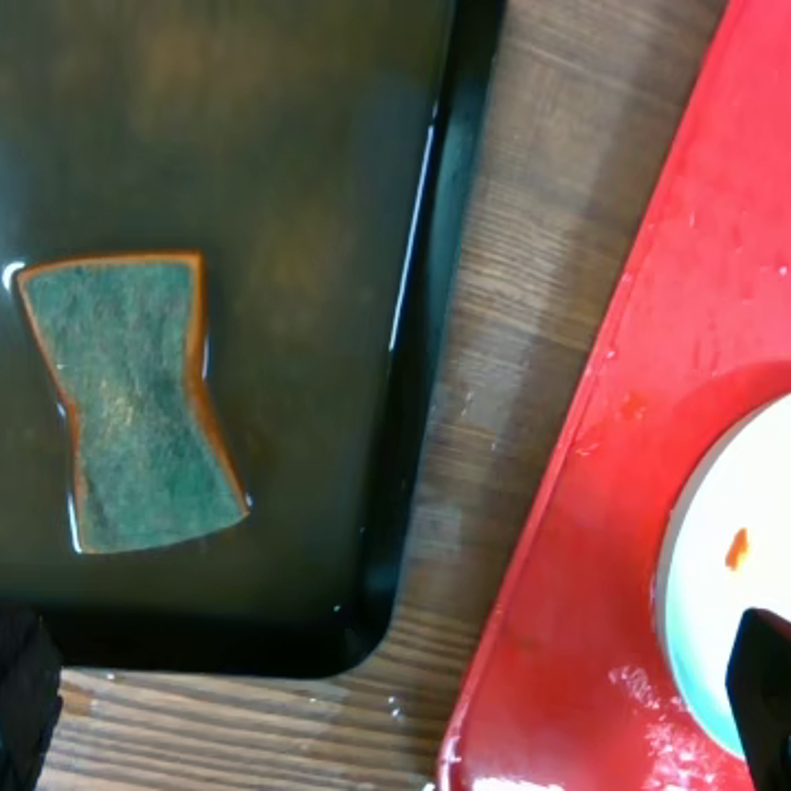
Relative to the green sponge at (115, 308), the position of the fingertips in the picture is lower.
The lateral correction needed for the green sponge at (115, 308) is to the left.
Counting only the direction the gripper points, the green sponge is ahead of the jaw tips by 135 millimeters.
